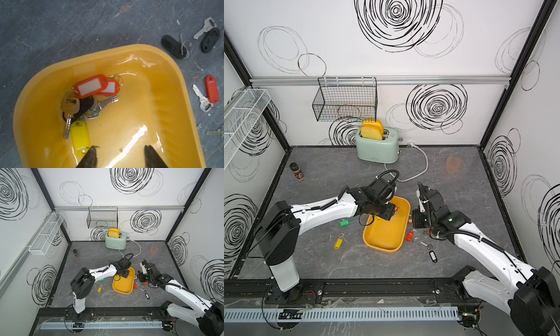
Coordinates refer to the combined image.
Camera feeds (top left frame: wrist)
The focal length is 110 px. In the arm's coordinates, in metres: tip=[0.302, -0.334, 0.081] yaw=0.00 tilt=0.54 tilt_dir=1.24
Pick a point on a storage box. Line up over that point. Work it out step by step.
Storage box: pixel (33, 133)
Spot straight below the gripper: (112, 125)
Offset right in the picture ≈ -0.080 m
Offset up in the picture ≈ 0.011 m (measured in the arm's xy plane; from this camera angle, the point appears below the landing spot)
Picture right, in the arm's axes = (cos(yaw), sin(yaw)) = (cos(0.00), sin(0.00)) = (1.000, 0.000)
Picture up, in the arm's axes = (-sin(yaw), cos(yaw)) = (0.000, 1.000)
Move = offset right × picture right + offset up × picture up = -0.080 × (1.000, 0.000) + 0.011 × (0.000, 1.000) = (-0.080, 0.011) m
Target = tip + move = (0.302, -0.334) + (-0.080, 0.011) = (0.222, -0.323) m
Length of the move = √((-0.080)² + 0.011²) = 0.081 m
Lined up already (within 0.02 m)? 0.081 ≥ 0.02, so no
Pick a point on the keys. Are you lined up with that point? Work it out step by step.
Keys: pixel (87, 101)
Spot straight below the gripper: (112, 125)
Offset right in the picture ≈ -0.035 m
Offset up in the picture ≈ 0.035 m
Picture right, in the arm's axes = (cos(yaw), sin(yaw)) = (cos(0.00), sin(0.00)) = (1.000, 0.000)
Picture up, in the arm's axes = (-sin(yaw), cos(yaw)) = (0.000, 1.000)
Move = offset right × picture right + offset up × picture up = -0.035 × (1.000, 0.000) + 0.035 × (0.000, 1.000) = (-0.035, 0.035) m
Target = tip + move = (0.302, -0.334) + (-0.035, 0.035) = (0.267, -0.299) m
Length of the move = √((-0.035)² + 0.035²) = 0.049 m
Lined up (within 0.02 m)? 0.049 ≥ 0.02, so no
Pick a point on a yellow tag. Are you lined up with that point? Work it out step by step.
Yellow tag: pixel (80, 135)
Spot straight below the gripper: (112, 125)
Offset right in the picture ≈ -0.045 m
Offset up in the picture ≈ -0.008 m
Picture right, in the arm's axes = (cos(yaw), sin(yaw)) = (cos(0.00), sin(0.00)) = (1.000, 0.000)
Picture up, in the arm's axes = (-sin(yaw), cos(yaw)) = (0.000, 1.000)
Move = offset right × picture right + offset up × picture up = -0.045 × (1.000, 0.000) + (-0.008) × (0.000, 1.000) = (-0.045, -0.008) m
Target = tip + move = (0.302, -0.334) + (-0.045, -0.008) = (0.257, -0.342) m
Length of the move = √((-0.045)² + (-0.008)²) = 0.046 m
Lined up (within 0.02 m)? 0.046 ≥ 0.02, so no
